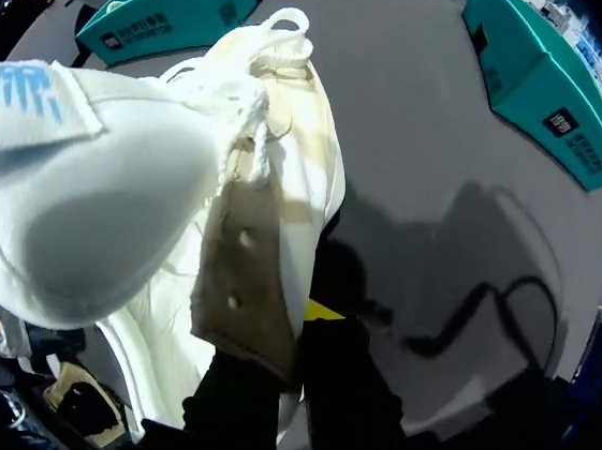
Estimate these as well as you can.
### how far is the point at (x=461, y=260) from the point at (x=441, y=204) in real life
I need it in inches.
Around 2.5 in.

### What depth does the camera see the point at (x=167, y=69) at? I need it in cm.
Around 25.5 cm.

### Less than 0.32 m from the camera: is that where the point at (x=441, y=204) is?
Yes.

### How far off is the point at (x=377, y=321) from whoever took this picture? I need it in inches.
Around 7.7 in.

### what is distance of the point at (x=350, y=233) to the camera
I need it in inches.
Around 8.1 in.

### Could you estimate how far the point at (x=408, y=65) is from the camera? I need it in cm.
Around 21.8 cm.

